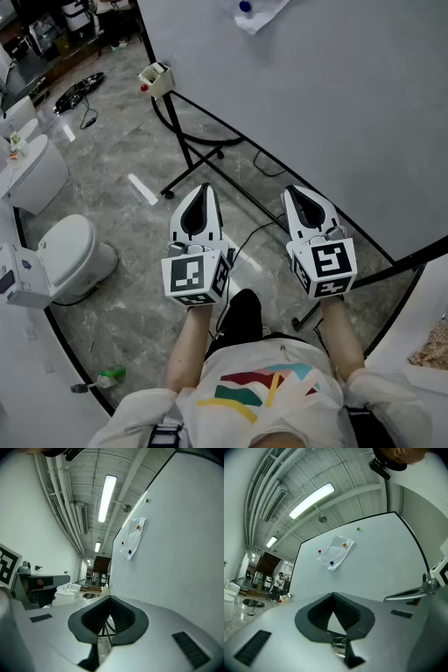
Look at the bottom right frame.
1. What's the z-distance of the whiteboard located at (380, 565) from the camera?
That's 13.6 inches.
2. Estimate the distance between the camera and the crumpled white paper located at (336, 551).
About 20.9 inches.
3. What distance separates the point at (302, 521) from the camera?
Estimated at 61.9 inches.
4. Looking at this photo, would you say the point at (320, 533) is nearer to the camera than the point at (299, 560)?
No.
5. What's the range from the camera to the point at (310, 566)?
That's 23.9 inches.
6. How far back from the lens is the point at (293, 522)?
The camera is 62.6 inches from the point at (293, 522).
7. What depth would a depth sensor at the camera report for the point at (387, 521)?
16.8 inches.
